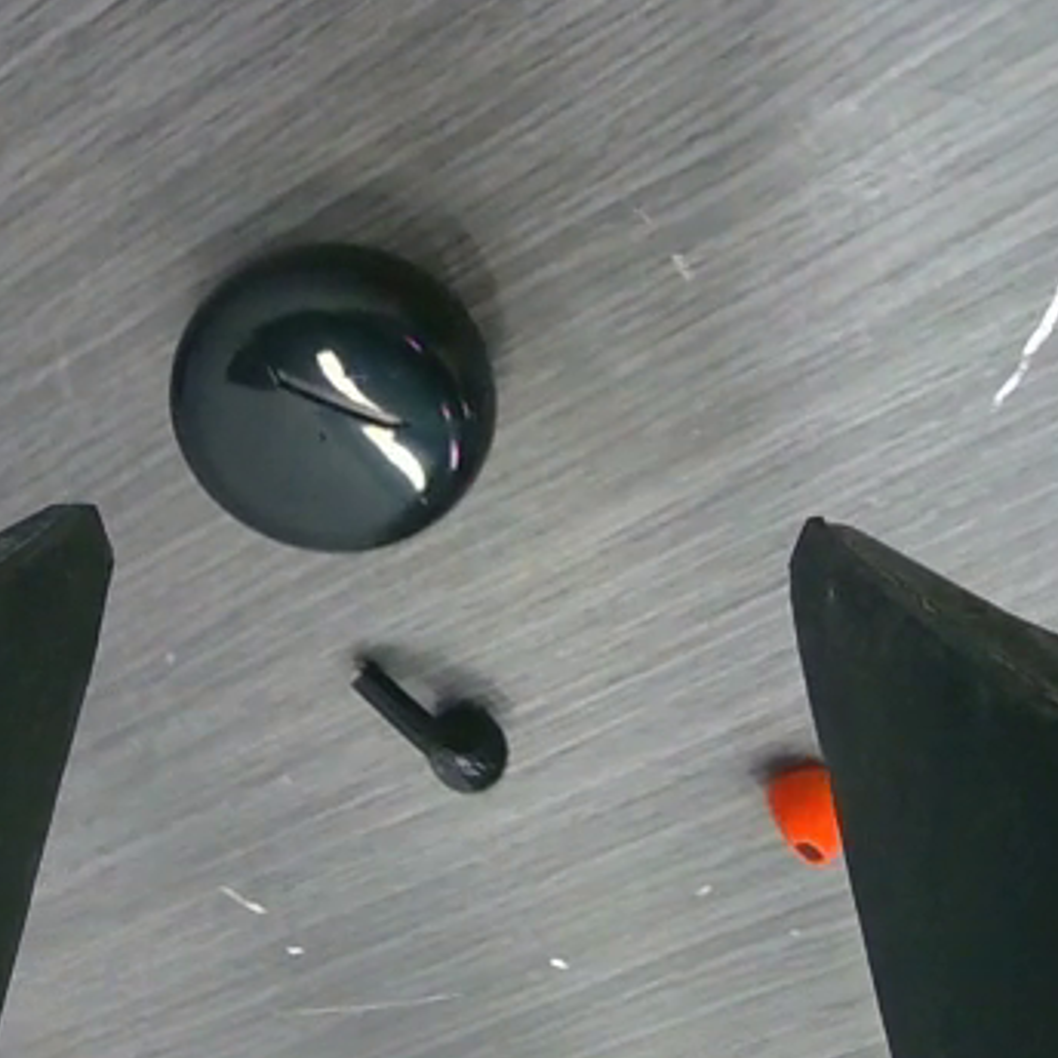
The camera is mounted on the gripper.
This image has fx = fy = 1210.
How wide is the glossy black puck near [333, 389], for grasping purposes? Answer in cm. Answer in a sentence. A grasp on the glossy black puck near [333, 389] requires a jaw opening of about 4.7 centimetres.
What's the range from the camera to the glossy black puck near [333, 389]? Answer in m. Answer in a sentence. From the lens, the glossy black puck near [333, 389] is about 0.172 metres away.
